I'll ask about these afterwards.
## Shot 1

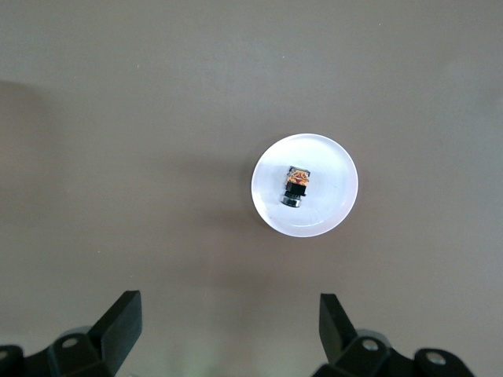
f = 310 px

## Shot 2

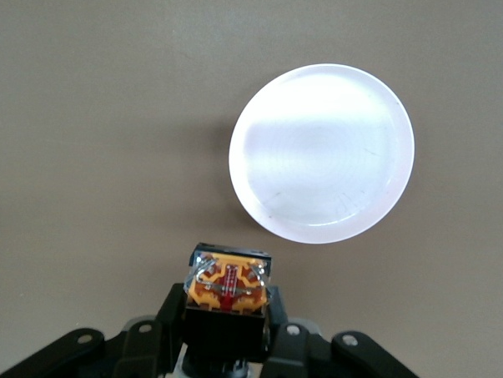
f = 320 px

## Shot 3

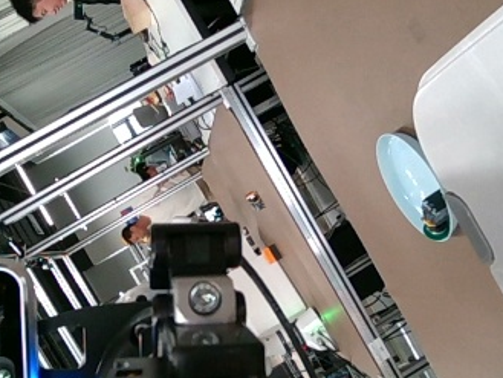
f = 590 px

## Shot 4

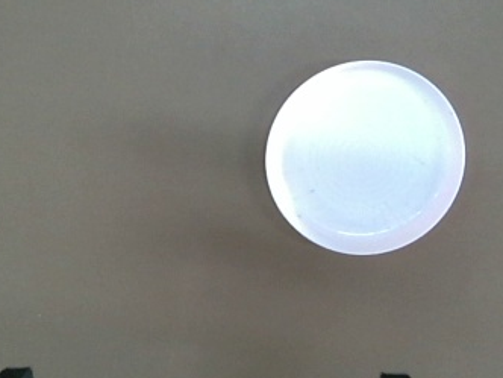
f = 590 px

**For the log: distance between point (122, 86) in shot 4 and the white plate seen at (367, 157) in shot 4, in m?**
The straight-line distance between point (122, 86) in shot 4 and the white plate seen at (367, 157) in shot 4 is 0.247 m.

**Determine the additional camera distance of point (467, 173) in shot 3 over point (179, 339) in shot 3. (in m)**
Measured from the camera, point (467, 173) in shot 3 sits behind point (179, 339) in shot 3 by 0.276 m.

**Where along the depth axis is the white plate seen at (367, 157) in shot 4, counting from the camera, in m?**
The camera sees the white plate seen at (367, 157) in shot 4 at a depth of 0.565 m.

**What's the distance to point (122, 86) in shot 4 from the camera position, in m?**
The range from the camera to point (122, 86) in shot 4 is 0.564 m.

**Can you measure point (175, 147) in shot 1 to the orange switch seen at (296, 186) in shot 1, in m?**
The vector from point (175, 147) in shot 1 to the orange switch seen at (296, 186) in shot 1 has a length of 0.222 m.

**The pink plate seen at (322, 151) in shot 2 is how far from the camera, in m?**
The pink plate seen at (322, 151) in shot 2 lies at roughly 0.340 m from the camera.

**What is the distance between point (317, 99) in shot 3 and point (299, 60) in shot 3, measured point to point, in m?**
The 3D distance between point (317, 99) in shot 3 and point (299, 60) in shot 3 comes to 0.083 m.

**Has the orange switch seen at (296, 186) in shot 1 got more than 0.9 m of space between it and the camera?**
No

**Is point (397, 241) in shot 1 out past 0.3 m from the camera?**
Yes

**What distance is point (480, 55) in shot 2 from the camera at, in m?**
The estimated depth of point (480, 55) in shot 2 from the camera is 0.308 m.

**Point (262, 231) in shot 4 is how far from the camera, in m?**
Point (262, 231) in shot 4 has a depth from the camera of 0.592 m.

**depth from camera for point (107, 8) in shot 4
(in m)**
The range from the camera to point (107, 8) in shot 4 is 0.547 m.

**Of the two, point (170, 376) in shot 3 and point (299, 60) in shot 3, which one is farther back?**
In terms of distance to the camera, between point (170, 376) in shot 3 and point (299, 60) in shot 3 the larger belongs to point (299, 60) in shot 3.

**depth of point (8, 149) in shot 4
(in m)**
The estimated depth of point (8, 149) in shot 4 from the camera is 0.587 m.

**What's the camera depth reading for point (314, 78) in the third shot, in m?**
The depth of point (314, 78) in the third shot is 1.134 m.

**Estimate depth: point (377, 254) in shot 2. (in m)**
Relative to the camera, point (377, 254) in shot 2 sits at a depth of 0.379 m.

